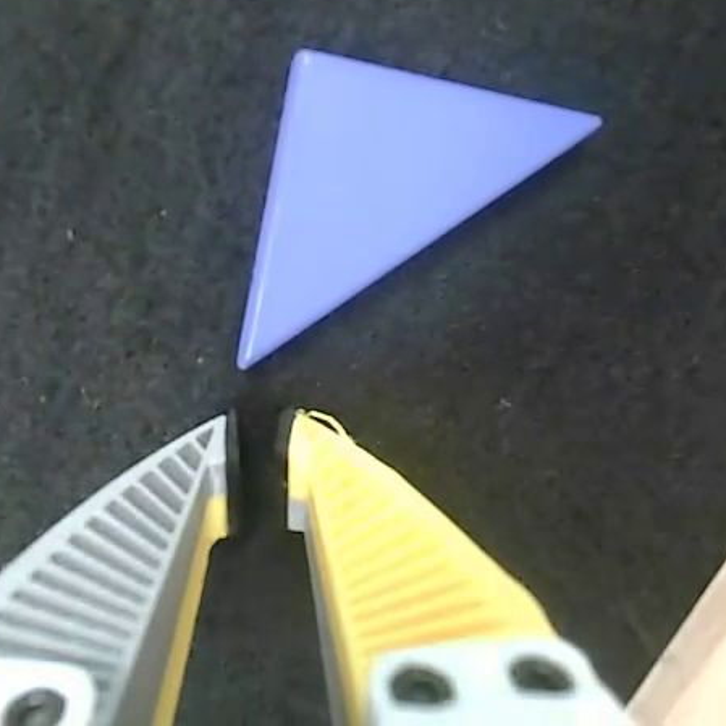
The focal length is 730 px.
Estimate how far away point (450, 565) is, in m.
0.09
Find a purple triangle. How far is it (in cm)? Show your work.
Location: (382, 193)
Edges: (293, 58), (423, 248)
Apparent size = √((423 − 293)² + (248 − 58)²) = 230 px
Physical size ≈ 3.5 cm
Depth = focal length × physical size ÷ apparent size = 730 × 3.5 ÷ 230 = 11.1 cm
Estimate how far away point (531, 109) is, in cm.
11.4
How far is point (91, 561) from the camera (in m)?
0.09
